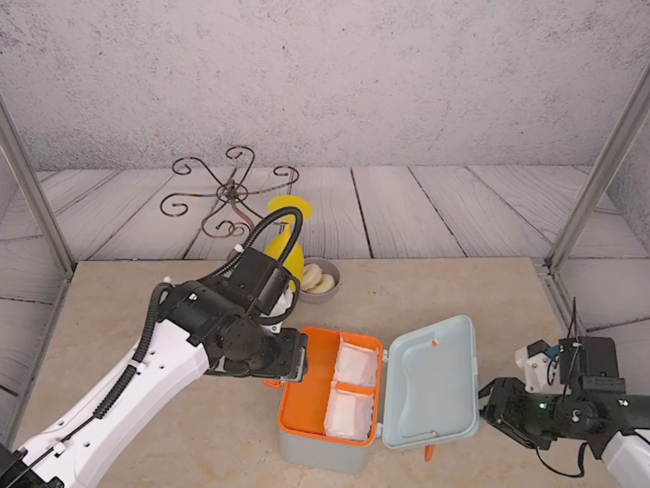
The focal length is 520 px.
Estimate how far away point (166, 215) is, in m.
0.860
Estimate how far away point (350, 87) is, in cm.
95.3
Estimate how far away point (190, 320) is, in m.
0.516
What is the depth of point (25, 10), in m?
0.848
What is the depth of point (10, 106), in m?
0.967
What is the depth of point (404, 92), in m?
0.959
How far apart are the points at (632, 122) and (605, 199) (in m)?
0.173
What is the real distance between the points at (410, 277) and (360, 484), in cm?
51.6
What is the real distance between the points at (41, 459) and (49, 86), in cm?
76.4
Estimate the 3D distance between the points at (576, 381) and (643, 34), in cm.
65.2
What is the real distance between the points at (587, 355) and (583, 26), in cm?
59.8
